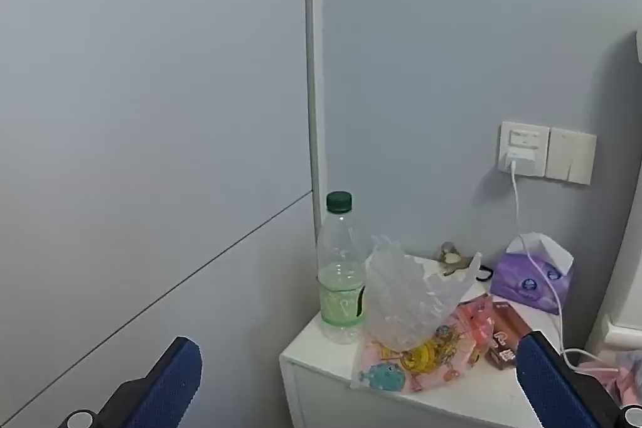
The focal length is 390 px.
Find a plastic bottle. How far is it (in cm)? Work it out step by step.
Location: (341, 254)
Endpoints: (318, 267), (364, 267)
Span in the image = 364 - 318 = 46 px
Physical span ~ 5.9 cm
Depth = focal length * physical span / span in the image = 390 * 5.9 / 46 = 50.0 cm
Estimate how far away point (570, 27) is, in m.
0.467
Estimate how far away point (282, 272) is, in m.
0.694
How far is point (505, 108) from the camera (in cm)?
57.4
